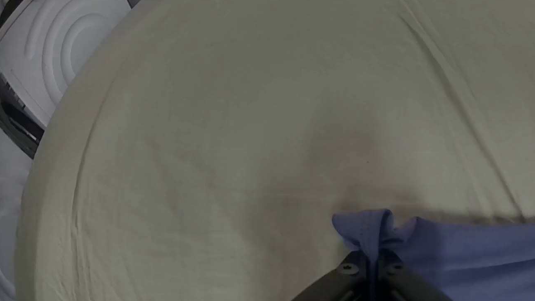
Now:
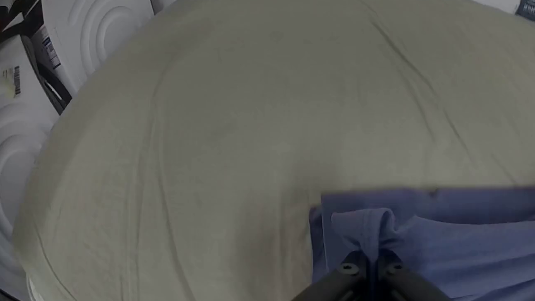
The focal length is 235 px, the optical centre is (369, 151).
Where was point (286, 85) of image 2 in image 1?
[204, 231]
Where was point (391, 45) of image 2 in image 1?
[437, 83]
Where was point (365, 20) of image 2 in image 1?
[385, 13]
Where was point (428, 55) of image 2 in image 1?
[511, 110]
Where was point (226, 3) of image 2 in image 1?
out of view
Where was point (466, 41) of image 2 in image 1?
out of view
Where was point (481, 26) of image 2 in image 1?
out of view
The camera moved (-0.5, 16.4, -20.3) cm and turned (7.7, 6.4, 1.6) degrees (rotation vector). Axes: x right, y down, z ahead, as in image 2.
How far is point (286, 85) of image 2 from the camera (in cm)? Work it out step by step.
In image 1: (204, 231)
Lens distortion: too large to triangulate
Depth by eye: about 30.8 cm
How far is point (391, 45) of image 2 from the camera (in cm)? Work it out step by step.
In image 1: (437, 83)
Lens distortion: too large to triangulate
Depth by eye: about 41.1 cm
